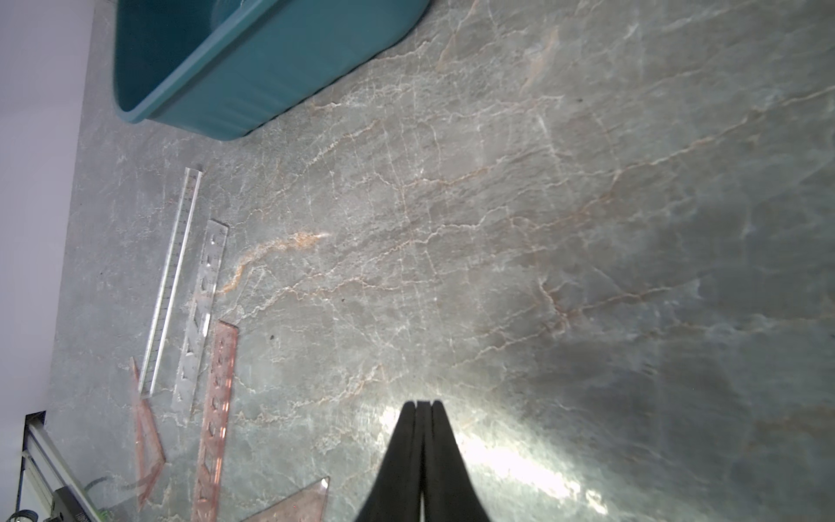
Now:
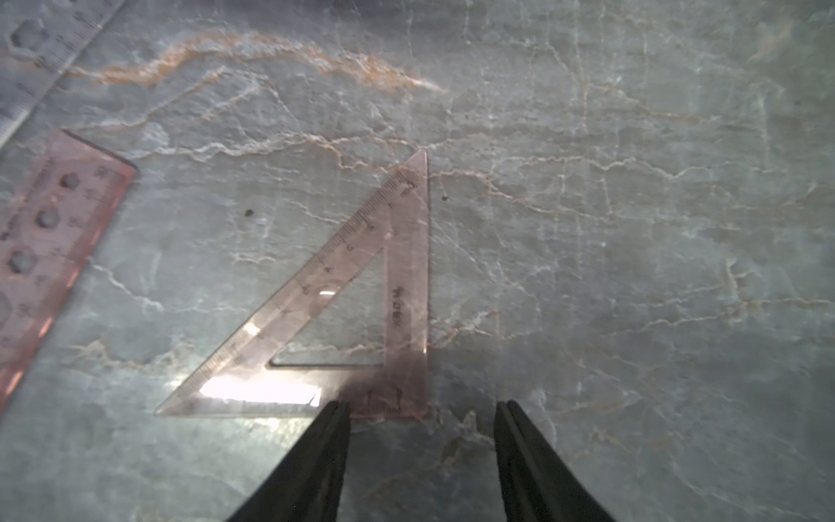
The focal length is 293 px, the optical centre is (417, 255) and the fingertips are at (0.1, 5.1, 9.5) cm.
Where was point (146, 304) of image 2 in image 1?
[250, 391]
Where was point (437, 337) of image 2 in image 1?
[355, 387]
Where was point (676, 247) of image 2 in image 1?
[490, 283]
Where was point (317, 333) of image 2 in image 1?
[305, 395]
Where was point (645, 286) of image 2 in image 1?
[471, 322]
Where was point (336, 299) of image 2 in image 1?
[309, 374]
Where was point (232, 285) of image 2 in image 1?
[273, 375]
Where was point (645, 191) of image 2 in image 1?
[456, 247]
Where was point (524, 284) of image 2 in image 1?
[392, 342]
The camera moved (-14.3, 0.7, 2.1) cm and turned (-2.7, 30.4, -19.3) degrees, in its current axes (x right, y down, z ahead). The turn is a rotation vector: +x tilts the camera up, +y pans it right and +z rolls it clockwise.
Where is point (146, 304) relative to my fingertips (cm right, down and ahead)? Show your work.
In image 1: (250, 391)
Lens distortion: small
Without the rotation = (250, 391) rotated by (2.7, -30.4, 19.3) degrees = (-163, 326)
Parallax in x = -163 - 146 = -309 px
Pixels from centre = -163 - 417 = -580 px
Depth = (focal length × move right - pixels from centre × move ahead) / parallax = (293 × (-14.3) - (-580) × 2.1) / (-309) = (-4189.9 - (-1218)) / (-309) = -2971.9 / (-309) = 9.6 cm
Right of the camera = (x - centre x) × depth / focal length = (146 - 417) × 9.6 / 293 = -8.9 cm
Down from the camera = (y - centre y) × depth / focal length = (304 - 255) × 9.6 / 293 = 1.6 cm
From the fingertips = (right, down, depth) - fingertips = (-8.9, 1.6, 9.6) - (0.1, 5.1, 9.5) = (-9.0, -3.5, 0.1) cm
Would the fingertips close on that exact spot? no
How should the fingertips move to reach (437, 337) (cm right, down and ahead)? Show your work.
In image 1: (355, 387)
Lens distortion: small
Without the rotation = (355, 387) rotated by (2.7, -30.4, 19.3) degrees = (96, 347)
Parallax in x = 96 - 437 = -341 px
Pixels from centre = 96 - 417 = -321 px
Depth = (focal length × move right - pixels from centre × move ahead) / parallax = (293 × (-14.3) - (-321) × 2.1) / (-341) = (-4189.9 - (-674.1)) / (-341) = -3515.8 / (-341) = 10.3 cm
Right of the camera ≈ 0.7 cm
Down from the camera ≈ 2.7 cm
From the fingertips = (right, down, depth) - fingertips = (0.7, 2.7, 10.3) - (0.1, 5.1, 9.5) = (0.6, -2.4, 0.8) cm
Would the fingertips close on that exact spot? no
